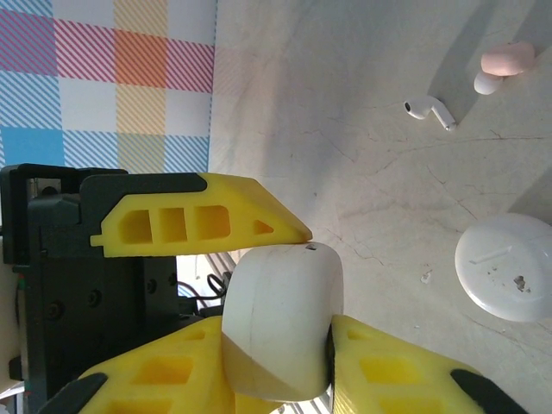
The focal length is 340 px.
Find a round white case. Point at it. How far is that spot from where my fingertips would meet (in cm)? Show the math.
Where the fingertips would meet: at (277, 336), depth ~ 9.3 cm
Round white case: at (509, 268), depth ~ 14.9 cm
Forward = object depth - fingertip depth = 14.9 - 9.3 = 5.6 cm
Right of the fingertips ~ 10.4 cm
Down from the fingertips ~ -0.8 cm
Straight-line distance = sqrt(forward**2 + right**2 + down**2) = sqrt(5.6**2 + 10.4**2 + (-0.8)**2) = 11.8 cm
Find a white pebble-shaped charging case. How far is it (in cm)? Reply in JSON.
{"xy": [280, 323], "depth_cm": 7.9}
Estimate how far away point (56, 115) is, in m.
0.58
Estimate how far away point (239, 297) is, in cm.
8.4
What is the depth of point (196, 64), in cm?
64.6
